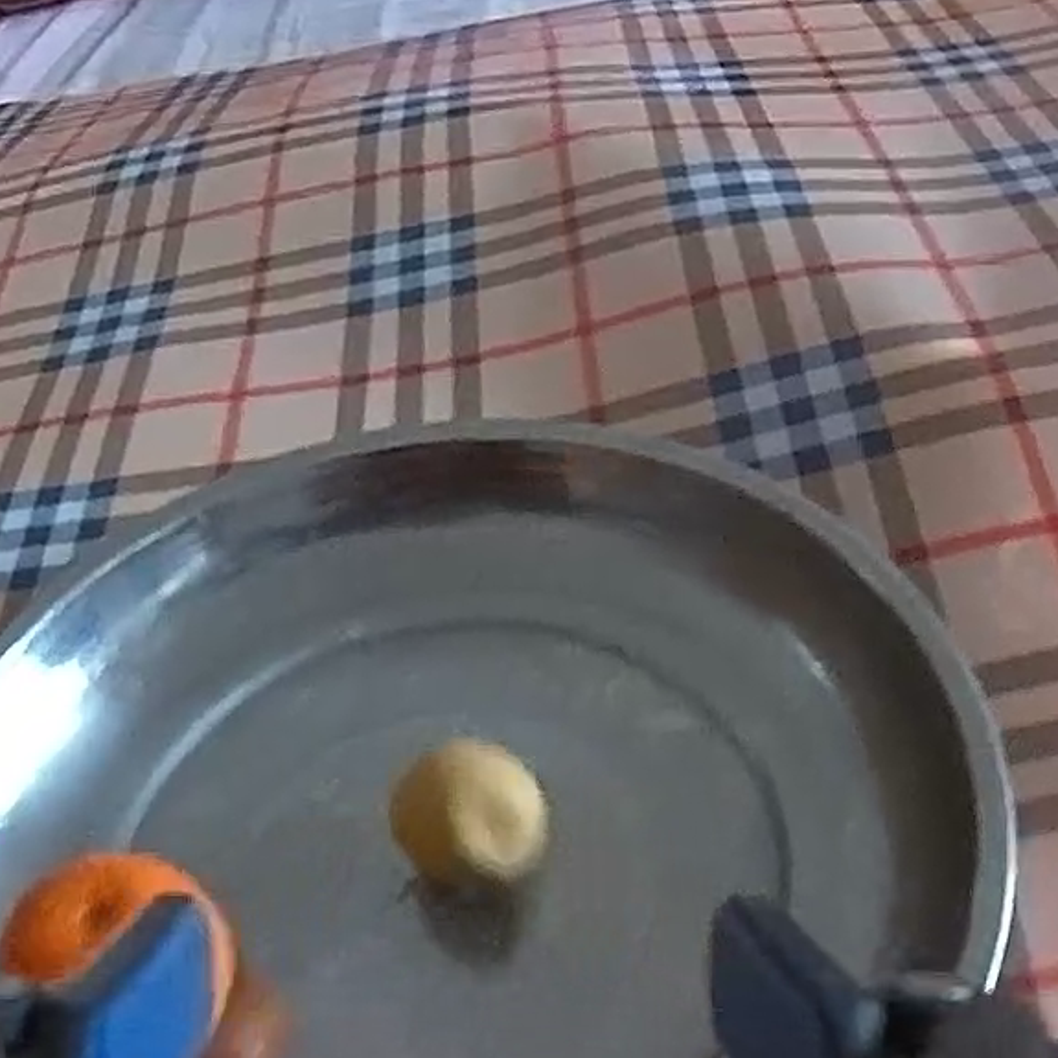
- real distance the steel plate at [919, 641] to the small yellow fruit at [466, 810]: 93mm
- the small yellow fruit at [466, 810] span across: 31mm
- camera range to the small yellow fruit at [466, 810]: 254mm
